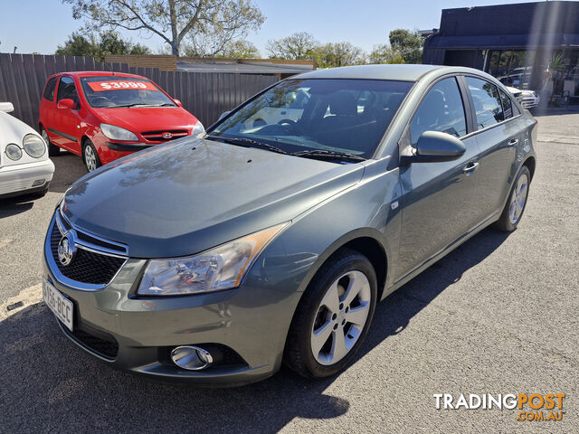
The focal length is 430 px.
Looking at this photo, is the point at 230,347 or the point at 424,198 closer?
the point at 230,347

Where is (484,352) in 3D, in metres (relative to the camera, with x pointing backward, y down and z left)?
(-2.54, 0.81, -1.16)

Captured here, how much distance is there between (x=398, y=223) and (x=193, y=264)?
125cm

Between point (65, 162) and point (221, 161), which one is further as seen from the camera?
point (65, 162)

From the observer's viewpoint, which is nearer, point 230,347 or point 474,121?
point 230,347

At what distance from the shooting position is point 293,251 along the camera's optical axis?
73.8 inches

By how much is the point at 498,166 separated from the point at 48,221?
14.3 feet

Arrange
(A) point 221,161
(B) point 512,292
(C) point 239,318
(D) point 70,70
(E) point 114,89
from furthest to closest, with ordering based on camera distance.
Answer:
(D) point 70,70 > (E) point 114,89 > (B) point 512,292 > (A) point 221,161 > (C) point 239,318

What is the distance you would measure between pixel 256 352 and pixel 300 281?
37 centimetres

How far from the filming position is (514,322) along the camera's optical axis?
2852 mm

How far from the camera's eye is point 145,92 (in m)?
7.27

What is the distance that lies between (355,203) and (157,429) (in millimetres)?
1413

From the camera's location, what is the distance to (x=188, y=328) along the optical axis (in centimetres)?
175

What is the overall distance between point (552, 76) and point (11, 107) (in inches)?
1075

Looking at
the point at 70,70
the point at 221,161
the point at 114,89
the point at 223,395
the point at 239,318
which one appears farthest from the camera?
the point at 70,70

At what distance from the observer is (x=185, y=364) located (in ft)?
6.07

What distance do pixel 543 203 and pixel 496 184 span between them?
7.99ft

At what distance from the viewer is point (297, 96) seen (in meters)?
3.31

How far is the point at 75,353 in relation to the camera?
7.94 feet

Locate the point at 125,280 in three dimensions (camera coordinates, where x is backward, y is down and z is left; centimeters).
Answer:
(-178, 27, 69)

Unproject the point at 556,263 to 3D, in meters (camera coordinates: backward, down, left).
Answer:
(-3.74, 0.41, -2.35)

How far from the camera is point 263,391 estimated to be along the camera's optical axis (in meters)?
2.19

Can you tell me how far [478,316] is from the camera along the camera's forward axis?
2.91m
